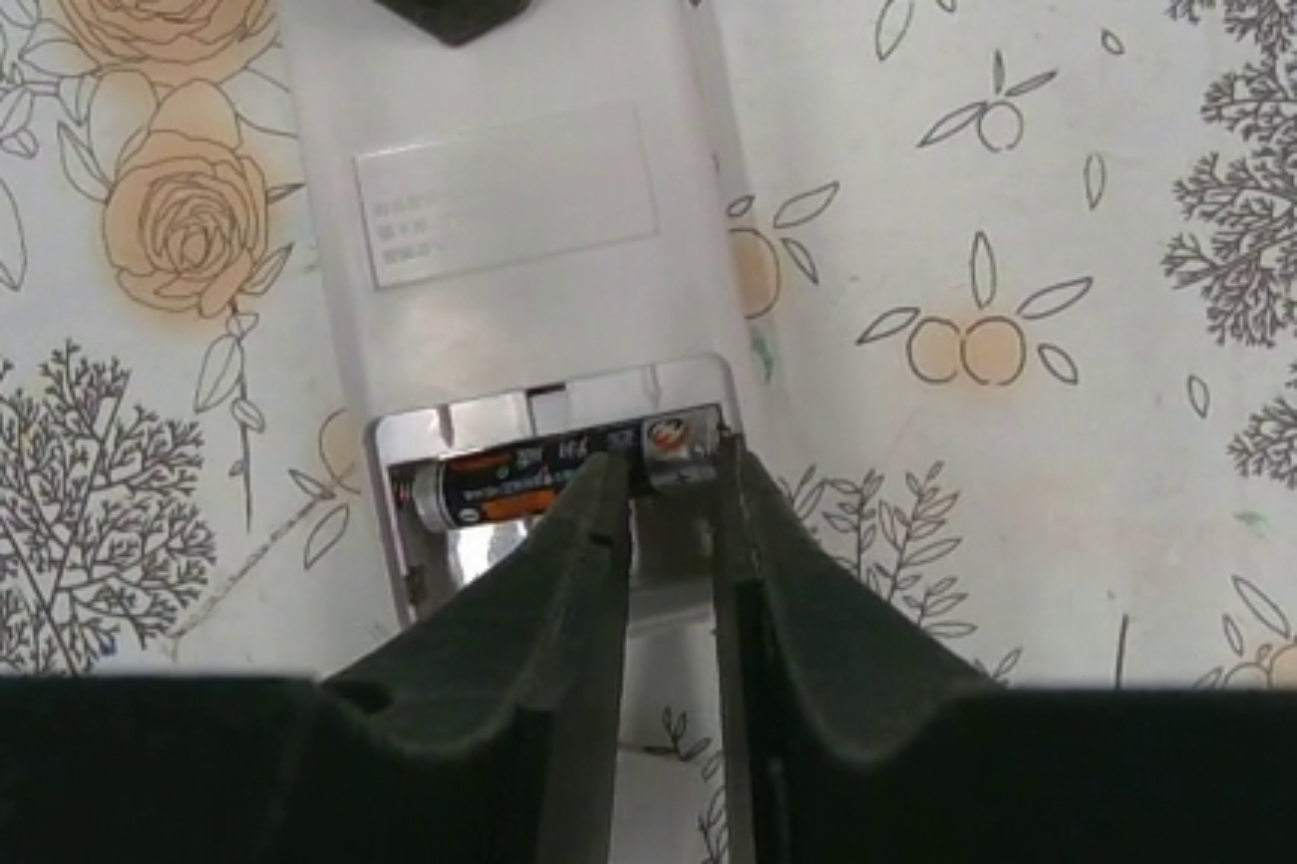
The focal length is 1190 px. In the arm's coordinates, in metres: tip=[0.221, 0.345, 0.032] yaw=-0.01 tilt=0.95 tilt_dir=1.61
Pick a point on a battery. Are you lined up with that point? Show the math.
Battery: pixel (510, 480)
Spot straight below the gripper: (671, 477)
Offset right in the image ~ -0.021 m
Offset up in the image ~ 0.000 m
Image right, in the arm's axes = (cos(yaw), sin(yaw)) = (cos(-0.01), sin(-0.01)) = (1.000, -0.010)
Image up, in the arm's axes = (-sin(yaw), cos(yaw)) = (0.010, 1.000)
Move = offset right * image right + offset up * image up = -0.021 * (1.000, -0.010) + 0.000 * (0.010, 1.000) = (-0.021, 0.000) m
New position = tip + move = (0.221, 0.345) + (-0.021, 0.000) = (0.200, 0.345) m
Distance to move = sqrt((-0.021)**2 + 0.000**2) = 0.021 m
Lined up (within 0.02 m)? 0.021 >= 0.02, so no
